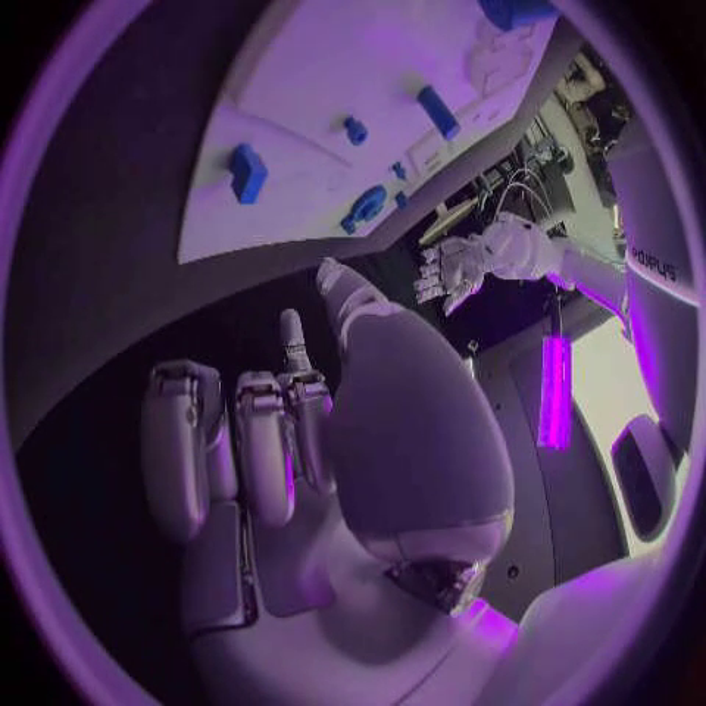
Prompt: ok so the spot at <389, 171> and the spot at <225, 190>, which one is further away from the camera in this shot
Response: Comparing the spot at <225, 190> and the spot at <389, 171>, the more distant object is the spot at <389, 171>.

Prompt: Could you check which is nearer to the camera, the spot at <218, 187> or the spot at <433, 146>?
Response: Checking the spot at <218, 187> against the spot at <433, 146>, the one with less depth is the spot at <218, 187>.

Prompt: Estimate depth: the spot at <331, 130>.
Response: Looking through the camera, the spot at <331, 130> is about 111 millimetres away.

